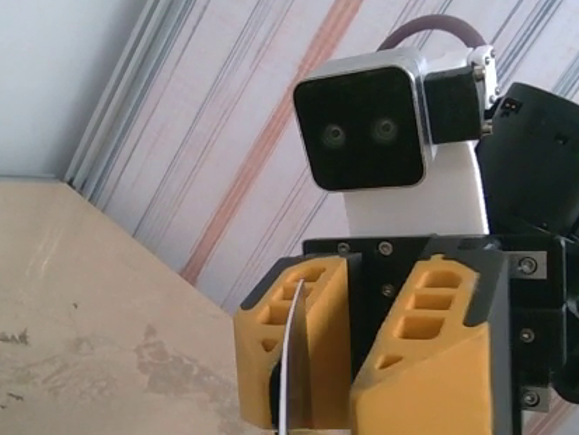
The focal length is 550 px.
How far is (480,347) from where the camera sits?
0.124 meters

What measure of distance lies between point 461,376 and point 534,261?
3.04 inches

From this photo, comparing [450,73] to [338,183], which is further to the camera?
[338,183]

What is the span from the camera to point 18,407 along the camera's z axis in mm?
416

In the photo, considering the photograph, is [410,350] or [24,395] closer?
[410,350]

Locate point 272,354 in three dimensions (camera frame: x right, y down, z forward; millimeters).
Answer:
(-4, 35, 136)

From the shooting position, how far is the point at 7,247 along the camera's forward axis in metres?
0.609

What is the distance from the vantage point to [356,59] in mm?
194

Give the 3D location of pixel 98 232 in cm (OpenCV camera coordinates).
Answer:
(-27.0, 2.1, 76.7)

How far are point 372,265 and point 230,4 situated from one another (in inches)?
28.34

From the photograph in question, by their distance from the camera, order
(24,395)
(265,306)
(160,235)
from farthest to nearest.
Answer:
(160,235), (24,395), (265,306)

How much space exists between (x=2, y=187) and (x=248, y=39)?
0.404 metres

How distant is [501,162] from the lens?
9.60 inches

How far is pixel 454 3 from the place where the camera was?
71.4cm

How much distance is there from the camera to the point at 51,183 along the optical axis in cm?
82.6

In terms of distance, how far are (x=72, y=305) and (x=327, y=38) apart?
0.489 metres

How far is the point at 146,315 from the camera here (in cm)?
64.2
